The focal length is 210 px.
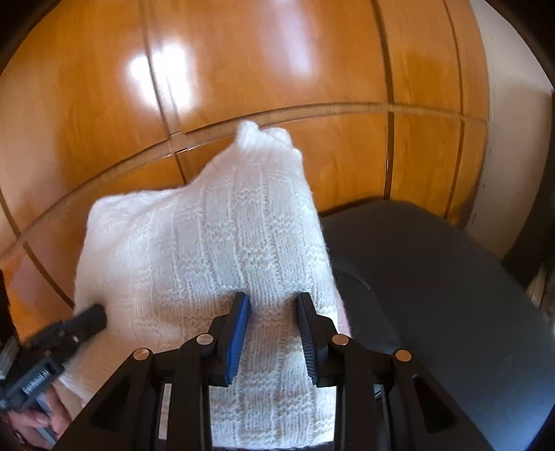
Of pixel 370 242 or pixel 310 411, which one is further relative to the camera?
pixel 370 242

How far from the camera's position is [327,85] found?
0.899 feet

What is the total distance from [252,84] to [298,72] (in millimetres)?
75

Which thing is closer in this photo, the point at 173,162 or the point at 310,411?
the point at 310,411

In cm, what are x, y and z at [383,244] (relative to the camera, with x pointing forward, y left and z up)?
(23.9, -13.7, -0.3)

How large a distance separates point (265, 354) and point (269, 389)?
0.020 metres

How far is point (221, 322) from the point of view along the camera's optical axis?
86 millimetres

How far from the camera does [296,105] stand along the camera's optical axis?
0.282m

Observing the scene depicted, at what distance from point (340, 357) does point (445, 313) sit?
16.8 centimetres

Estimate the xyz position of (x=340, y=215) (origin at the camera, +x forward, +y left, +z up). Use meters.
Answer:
(0.304, -0.100, 0.040)

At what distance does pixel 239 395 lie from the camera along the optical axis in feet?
0.295

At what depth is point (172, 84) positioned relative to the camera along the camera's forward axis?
8.49 inches

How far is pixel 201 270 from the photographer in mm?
119

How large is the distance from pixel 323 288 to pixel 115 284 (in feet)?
0.499

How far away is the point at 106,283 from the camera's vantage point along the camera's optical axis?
5.24 inches

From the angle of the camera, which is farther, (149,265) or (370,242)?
(370,242)

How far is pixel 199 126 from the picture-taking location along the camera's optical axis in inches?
10.45
